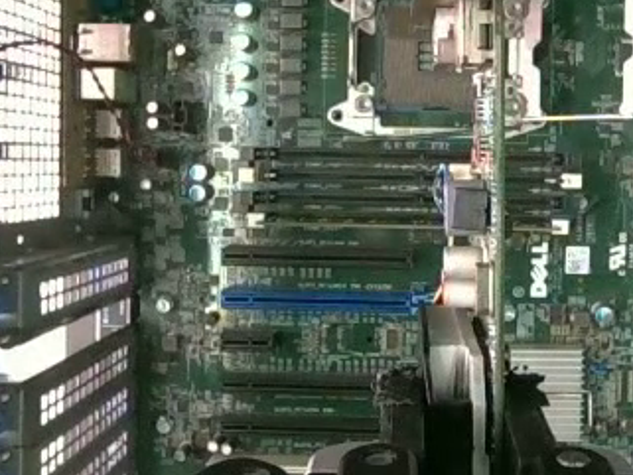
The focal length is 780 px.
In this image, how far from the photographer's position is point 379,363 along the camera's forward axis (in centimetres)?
37.6

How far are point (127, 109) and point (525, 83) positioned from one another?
0.608 ft

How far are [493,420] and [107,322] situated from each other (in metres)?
0.255

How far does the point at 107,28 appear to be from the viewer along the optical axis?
0.350m

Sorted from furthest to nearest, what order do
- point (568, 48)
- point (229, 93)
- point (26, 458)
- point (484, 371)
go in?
point (229, 93)
point (568, 48)
point (26, 458)
point (484, 371)

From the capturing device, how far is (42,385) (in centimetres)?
30.2

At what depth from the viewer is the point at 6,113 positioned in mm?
305

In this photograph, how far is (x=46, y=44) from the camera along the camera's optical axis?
13.03 inches

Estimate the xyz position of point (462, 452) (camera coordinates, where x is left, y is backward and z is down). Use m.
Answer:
(-0.026, -0.136, 0.037)

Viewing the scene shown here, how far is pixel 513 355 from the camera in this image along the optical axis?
1.186ft

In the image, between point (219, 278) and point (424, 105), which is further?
point (219, 278)

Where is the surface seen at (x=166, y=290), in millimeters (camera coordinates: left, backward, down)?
(71, -389, 25)

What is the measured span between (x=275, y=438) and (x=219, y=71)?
6.99 inches

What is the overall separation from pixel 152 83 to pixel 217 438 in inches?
6.77

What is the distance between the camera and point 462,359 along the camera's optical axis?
0.145 meters

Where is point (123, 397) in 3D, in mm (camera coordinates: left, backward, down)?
(88, -380, 73)

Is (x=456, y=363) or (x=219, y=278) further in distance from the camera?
(x=219, y=278)

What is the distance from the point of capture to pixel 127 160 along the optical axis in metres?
0.377

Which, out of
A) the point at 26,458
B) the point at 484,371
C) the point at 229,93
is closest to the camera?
the point at 484,371

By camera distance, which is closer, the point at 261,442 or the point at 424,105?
the point at 424,105

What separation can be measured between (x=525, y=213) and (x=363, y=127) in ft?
0.283

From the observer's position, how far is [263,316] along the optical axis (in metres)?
0.382

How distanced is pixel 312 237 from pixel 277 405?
0.271 feet
